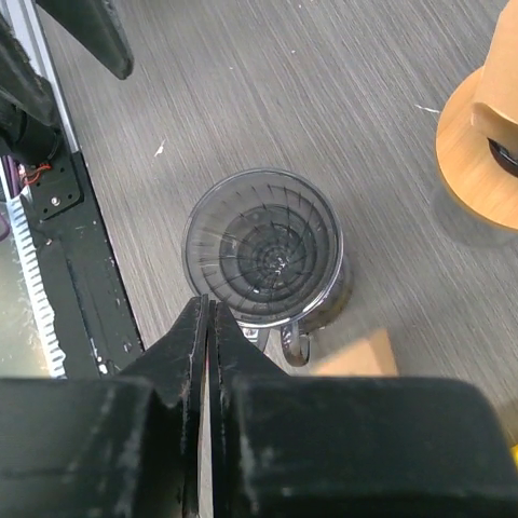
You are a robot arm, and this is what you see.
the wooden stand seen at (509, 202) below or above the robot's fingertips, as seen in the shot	Above
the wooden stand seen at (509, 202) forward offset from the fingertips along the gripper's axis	4.3 inches
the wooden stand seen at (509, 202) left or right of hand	Right
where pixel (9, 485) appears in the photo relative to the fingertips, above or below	Below
